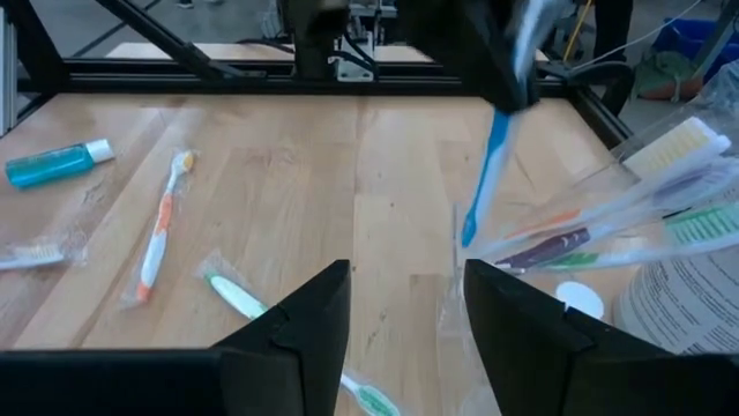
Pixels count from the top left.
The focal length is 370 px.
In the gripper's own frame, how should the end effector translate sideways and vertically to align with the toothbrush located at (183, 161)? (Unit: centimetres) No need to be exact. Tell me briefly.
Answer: Move the gripper 21 centimeters left and 3 centimeters down.
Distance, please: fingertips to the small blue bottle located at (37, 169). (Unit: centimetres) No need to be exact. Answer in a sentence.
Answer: The separation between the fingertips and the small blue bottle located at (37, 169) measures 44 centimeters.
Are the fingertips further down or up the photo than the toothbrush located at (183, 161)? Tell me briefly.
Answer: In the photo, the fingertips appear further down.
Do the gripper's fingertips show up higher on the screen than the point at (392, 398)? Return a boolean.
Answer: True.
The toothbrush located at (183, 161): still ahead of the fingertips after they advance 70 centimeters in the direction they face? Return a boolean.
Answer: false
